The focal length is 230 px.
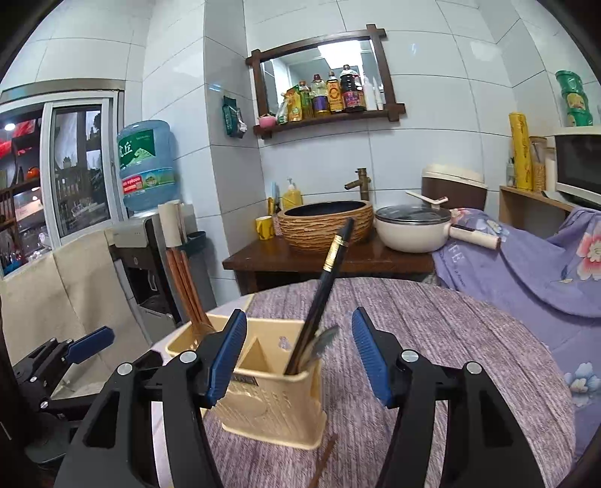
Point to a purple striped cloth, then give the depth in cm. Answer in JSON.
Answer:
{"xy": [451, 357], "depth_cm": 28.9}

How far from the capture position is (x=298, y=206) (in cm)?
106.7

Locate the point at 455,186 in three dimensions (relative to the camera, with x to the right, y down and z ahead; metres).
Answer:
(0.601, -0.258, 0.725)

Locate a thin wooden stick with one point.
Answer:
(323,461)

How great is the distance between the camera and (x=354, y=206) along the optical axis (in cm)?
102.1

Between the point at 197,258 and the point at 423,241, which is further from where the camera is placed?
the point at 197,258

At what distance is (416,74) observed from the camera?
2.556 ft

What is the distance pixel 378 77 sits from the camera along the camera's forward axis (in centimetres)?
86.2

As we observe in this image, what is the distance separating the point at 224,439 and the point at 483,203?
42.93 inches

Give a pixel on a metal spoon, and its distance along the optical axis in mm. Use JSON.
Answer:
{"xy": [323, 338], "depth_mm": 159}

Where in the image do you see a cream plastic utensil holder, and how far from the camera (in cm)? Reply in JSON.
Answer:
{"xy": [270, 405], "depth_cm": 17.2}

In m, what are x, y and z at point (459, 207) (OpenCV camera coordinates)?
(0.630, -0.180, 0.747)

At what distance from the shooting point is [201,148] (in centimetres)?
85.1

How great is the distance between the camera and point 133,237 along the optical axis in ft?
2.478

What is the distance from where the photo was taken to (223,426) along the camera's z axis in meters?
0.236

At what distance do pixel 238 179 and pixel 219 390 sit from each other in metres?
1.074

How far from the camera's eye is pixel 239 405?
185 millimetres

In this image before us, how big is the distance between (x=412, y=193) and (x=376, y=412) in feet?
2.313

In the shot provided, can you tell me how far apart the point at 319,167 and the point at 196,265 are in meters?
0.775

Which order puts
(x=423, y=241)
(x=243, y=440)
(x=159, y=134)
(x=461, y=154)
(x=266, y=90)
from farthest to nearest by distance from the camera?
(x=266, y=90) > (x=461, y=154) > (x=159, y=134) > (x=423, y=241) > (x=243, y=440)

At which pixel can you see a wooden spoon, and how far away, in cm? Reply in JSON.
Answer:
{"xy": [189, 289], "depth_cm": 23.6}

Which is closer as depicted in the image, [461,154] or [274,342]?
[274,342]
